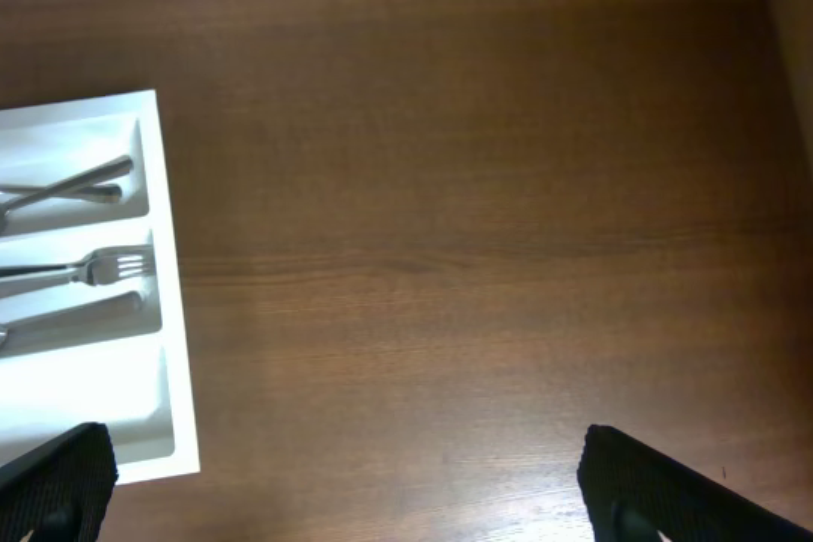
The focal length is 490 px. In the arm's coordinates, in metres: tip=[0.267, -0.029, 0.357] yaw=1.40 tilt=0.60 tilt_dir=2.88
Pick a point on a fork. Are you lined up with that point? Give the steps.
Fork: at (130, 264)
Going straight down, the gripper lands at: (320, 371)
Error right in the picture ≈ -0.181 m
Error up in the picture ≈ 0.098 m
Picture right, in the arm's axes = (cos(yaw), sin(yaw)) = (cos(1.40), sin(1.40)) = (0.170, 0.985)
Picture up, in the arm's axes = (-sin(yaw), cos(yaw)) = (-0.985, 0.170)
Move = error right × picture right + error up × picture up = -0.181 × (0.170, 0.985) + 0.098 × (-0.985, 0.170) = (-0.127, -0.162) m
Goal = tip + move = (0.267, -0.029) + (-0.127, -0.162) = (0.140, -0.191) m
Distance to move = √((-0.127)² + (-0.162)²) = 0.206 m
Lined up (within 0.02 m)? 0.206 ≥ 0.02, so no
